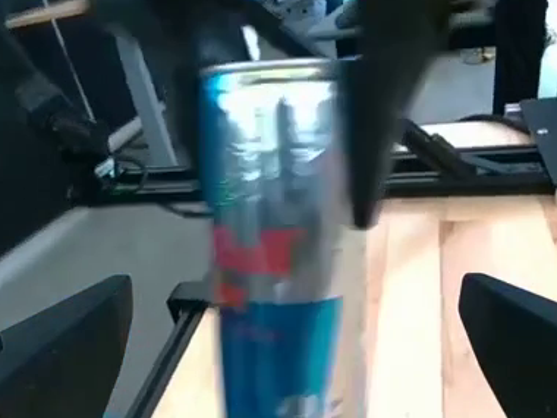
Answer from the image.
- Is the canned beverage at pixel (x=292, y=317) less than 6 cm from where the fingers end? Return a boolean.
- True
